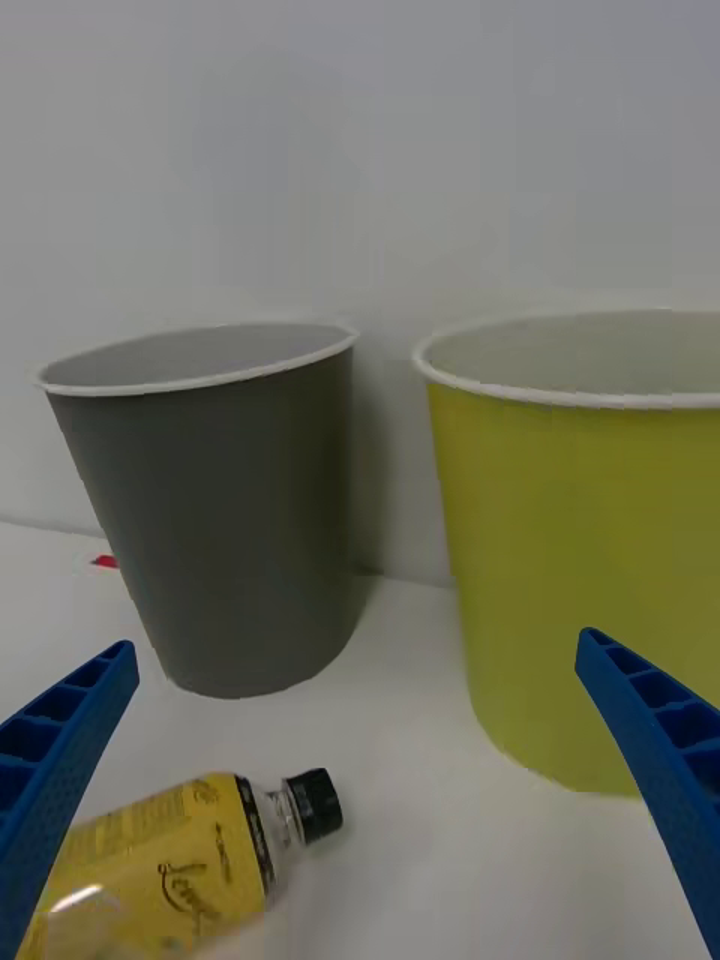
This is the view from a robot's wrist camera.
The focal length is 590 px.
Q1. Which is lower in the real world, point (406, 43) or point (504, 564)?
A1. Point (504, 564)

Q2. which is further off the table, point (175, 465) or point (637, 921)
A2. Point (175, 465)

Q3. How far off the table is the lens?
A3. 29.7 cm

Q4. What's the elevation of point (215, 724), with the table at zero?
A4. 0.0 cm

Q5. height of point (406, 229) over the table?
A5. 28.6 cm

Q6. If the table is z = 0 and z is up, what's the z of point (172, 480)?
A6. 17.3 cm

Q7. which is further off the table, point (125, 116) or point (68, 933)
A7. Point (125, 116)

